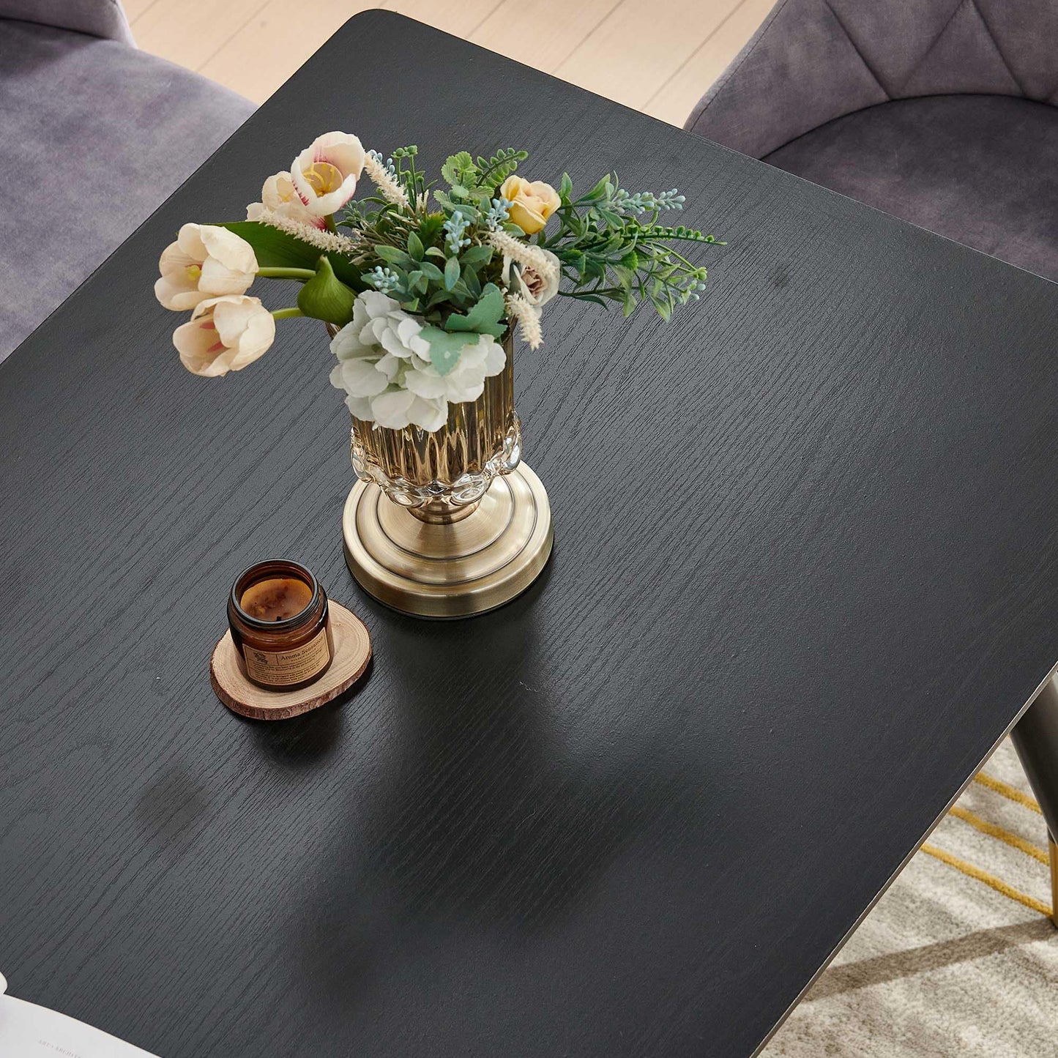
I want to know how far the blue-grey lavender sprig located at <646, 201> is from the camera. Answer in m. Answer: It's 1.13 m away.
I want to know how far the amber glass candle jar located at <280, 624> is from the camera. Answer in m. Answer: It's 1.18 m away.
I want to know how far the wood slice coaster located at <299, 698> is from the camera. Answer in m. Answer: It's 1.25 m away.
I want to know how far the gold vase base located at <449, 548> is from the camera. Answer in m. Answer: It's 1.29 m away.
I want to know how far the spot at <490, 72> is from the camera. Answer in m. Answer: It's 1.59 m away.
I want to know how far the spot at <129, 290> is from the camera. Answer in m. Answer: It's 1.46 m away.
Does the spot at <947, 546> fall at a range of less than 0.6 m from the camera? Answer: no
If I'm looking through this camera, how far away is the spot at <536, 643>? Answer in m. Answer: The camera is 1.29 m from the spot at <536, 643>.
